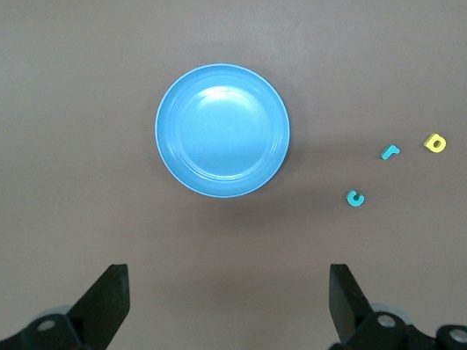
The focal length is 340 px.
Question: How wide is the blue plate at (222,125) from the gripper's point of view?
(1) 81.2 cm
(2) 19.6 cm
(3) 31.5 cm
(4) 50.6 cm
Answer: 2

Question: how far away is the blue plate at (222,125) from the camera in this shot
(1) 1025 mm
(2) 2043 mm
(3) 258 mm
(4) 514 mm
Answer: 4

